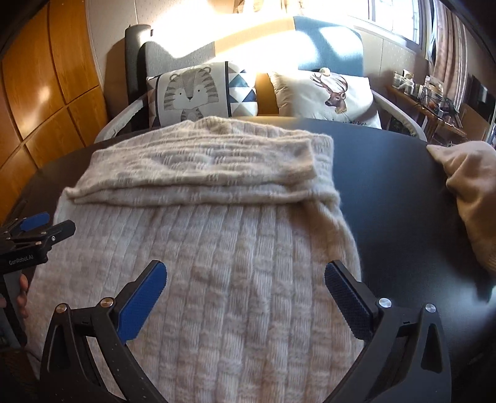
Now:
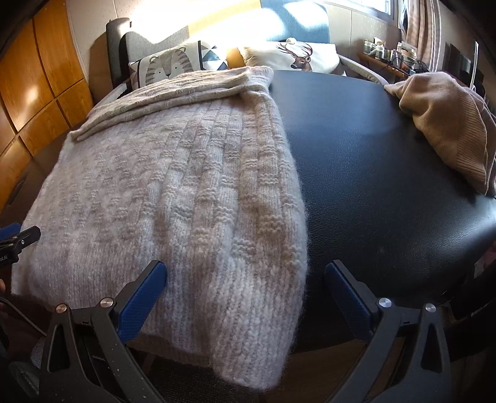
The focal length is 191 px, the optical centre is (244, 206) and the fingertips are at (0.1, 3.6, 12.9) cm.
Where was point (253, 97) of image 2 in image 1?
[325, 217]
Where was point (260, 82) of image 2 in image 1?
[330, 182]
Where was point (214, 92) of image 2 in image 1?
[268, 194]
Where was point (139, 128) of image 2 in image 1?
[153, 240]
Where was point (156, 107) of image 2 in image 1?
[178, 200]
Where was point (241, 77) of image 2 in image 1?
[306, 168]
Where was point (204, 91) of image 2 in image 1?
[251, 187]
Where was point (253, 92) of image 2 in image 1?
[324, 207]
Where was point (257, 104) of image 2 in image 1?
[330, 232]
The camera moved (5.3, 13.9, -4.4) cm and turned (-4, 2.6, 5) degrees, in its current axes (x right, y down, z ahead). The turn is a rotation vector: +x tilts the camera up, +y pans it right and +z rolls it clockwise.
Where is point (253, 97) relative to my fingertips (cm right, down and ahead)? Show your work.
Match in image 1: (325, 217)
Lens distortion: too large to triangulate
Depth ~ 21.9 cm
Right of the camera ~ 1.1 cm
Down from the camera ~ -14.2 cm
Offset = (right, down, depth) - fingertips = (1.1, -14.2, 21.9) - (0.1, 3.6, 12.9) = (1.0, -17.8, 9.0) cm
Between the fingers? no
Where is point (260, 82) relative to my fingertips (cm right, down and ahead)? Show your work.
Match in image 1: (330, 182)
Lens distortion: too large to triangulate
Depth ~ 24.5 cm
Right of the camera ~ 2.4 cm
Down from the camera ~ -18.9 cm
Offset = (right, down, depth) - fingertips = (2.4, -18.9, 24.5) - (0.1, 3.6, 12.9) = (2.3, -22.5, 11.6) cm
Between the fingers? no
